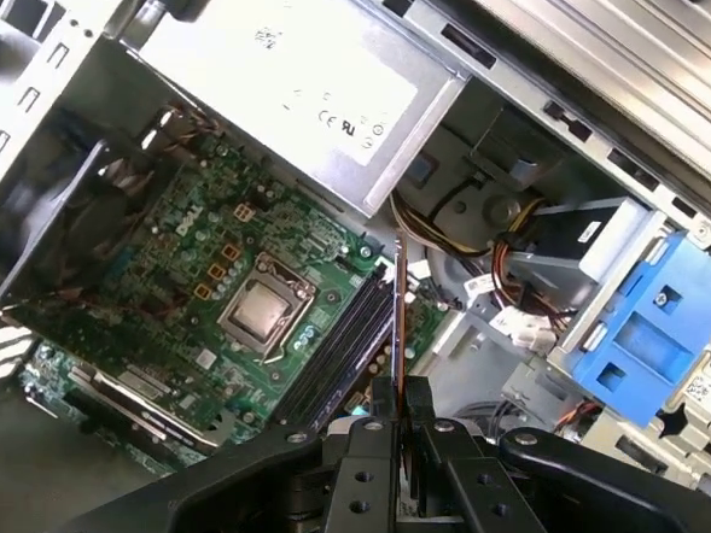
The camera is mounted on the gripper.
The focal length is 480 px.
Give the range difference of the spot at pixel x=360, y=398 relative to the spot at pixel x=680, y=186. (in cm) 15.1 centimeters
How far away does the spot at pixel x=7, y=287 sit from the point where this was shot in cm? 22.1 centimeters
need distance the spot at pixel x=7, y=287 to the spot at pixel x=307, y=220
(in cm) 19.4 centimeters
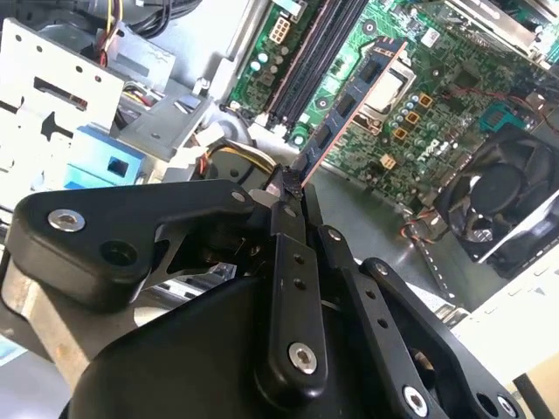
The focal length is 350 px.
Give the range difference of the spot at pixel x=250, y=188 relative to the spot at pixel x=501, y=44. (in cm) 14.6 centimeters
How far away does the spot at pixel x=452, y=101 sit from the point where this was shot in cm? 33.1 centimeters
need distance the spot at pixel x=501, y=44 to the spot at pixel x=200, y=148
(in cm) 23.0 centimeters
